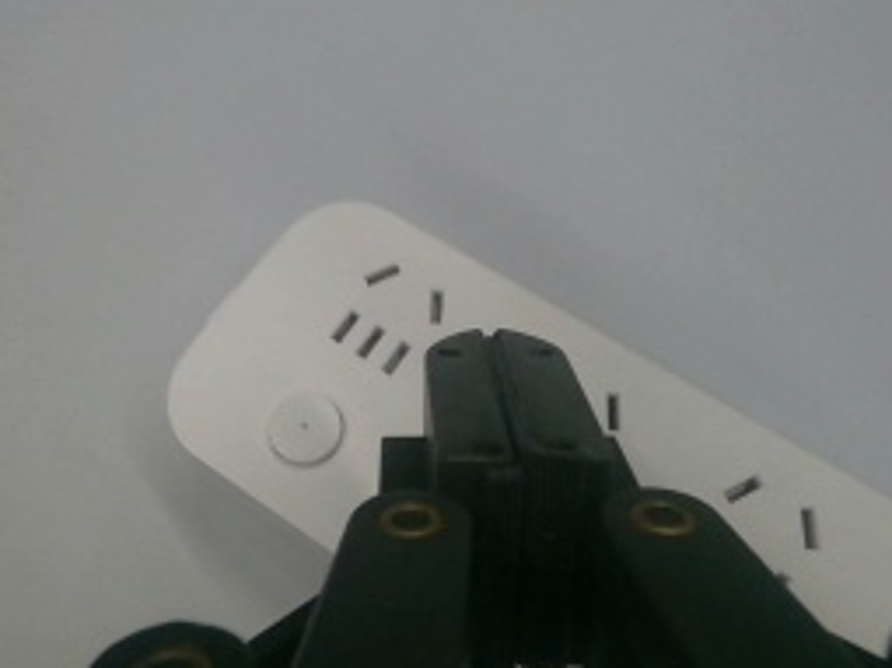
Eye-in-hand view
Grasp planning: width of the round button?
1.5 cm
